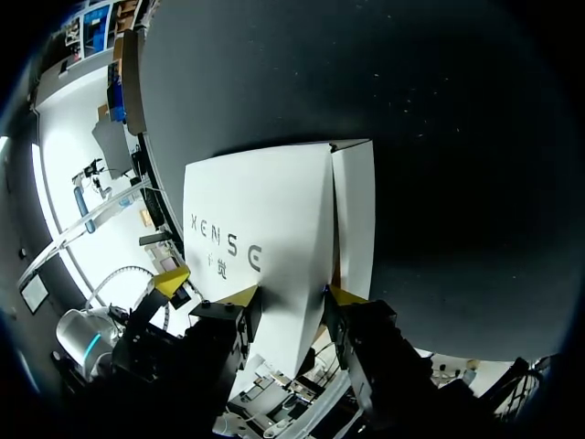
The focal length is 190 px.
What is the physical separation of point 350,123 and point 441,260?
0.101 meters

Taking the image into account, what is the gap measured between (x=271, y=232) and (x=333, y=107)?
8.3cm

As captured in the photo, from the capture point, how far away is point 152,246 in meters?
2.550

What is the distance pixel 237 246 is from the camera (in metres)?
0.129

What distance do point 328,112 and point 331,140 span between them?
1.8 centimetres

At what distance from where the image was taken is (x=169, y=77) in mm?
217

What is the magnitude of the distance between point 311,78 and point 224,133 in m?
0.121

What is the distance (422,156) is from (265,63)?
0.415ft

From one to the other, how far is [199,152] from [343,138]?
219 mm

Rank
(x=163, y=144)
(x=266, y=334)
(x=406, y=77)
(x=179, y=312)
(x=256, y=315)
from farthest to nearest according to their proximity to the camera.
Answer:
(x=179, y=312)
(x=163, y=144)
(x=266, y=334)
(x=256, y=315)
(x=406, y=77)

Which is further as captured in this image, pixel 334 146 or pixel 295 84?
pixel 295 84

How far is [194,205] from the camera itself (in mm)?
180

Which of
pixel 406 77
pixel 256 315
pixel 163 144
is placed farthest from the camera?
pixel 163 144

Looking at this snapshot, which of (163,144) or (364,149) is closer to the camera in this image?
(364,149)

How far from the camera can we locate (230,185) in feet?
0.417

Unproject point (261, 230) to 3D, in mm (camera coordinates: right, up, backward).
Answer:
(-19, -6, -110)

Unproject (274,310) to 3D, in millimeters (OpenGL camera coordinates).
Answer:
(-13, -57, -112)

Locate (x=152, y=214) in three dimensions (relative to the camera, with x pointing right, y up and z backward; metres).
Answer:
(-1.014, 0.041, -1.097)

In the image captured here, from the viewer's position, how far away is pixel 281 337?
11.2cm

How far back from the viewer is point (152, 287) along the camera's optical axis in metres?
0.148

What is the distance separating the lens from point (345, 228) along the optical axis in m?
0.090

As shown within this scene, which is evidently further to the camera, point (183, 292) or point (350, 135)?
point (183, 292)

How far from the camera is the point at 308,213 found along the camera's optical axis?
8.9cm
